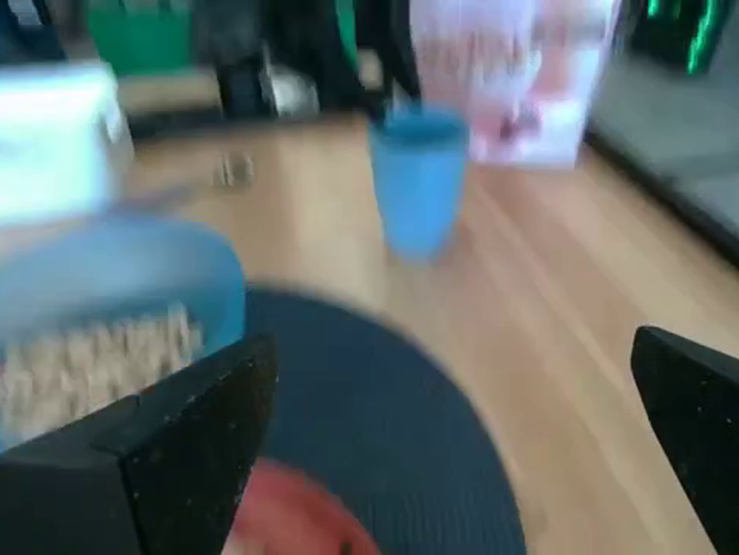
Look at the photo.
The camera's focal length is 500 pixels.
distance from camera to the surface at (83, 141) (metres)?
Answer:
Relative to the camera, the surface at (83, 141) sits at a depth of 0.450 metres.
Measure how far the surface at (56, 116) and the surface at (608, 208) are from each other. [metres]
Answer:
The surface at (56, 116) and the surface at (608, 208) sit about 0.574 metres from each other.
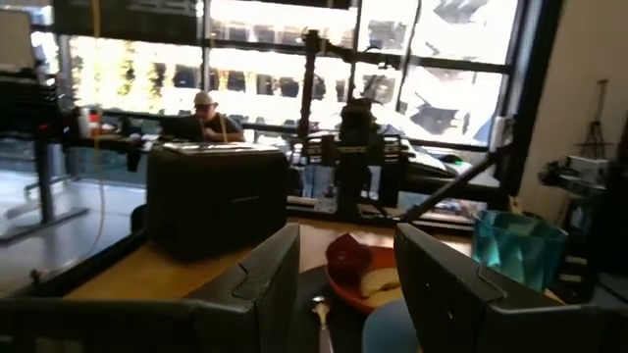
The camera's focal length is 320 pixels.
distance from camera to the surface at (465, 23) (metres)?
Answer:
Relative to the camera, the surface at (465, 23) sits at a depth of 2.967 metres.
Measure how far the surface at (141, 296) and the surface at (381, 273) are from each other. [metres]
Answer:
The surface at (141, 296) and the surface at (381, 273) sit about 0.335 metres from each other.
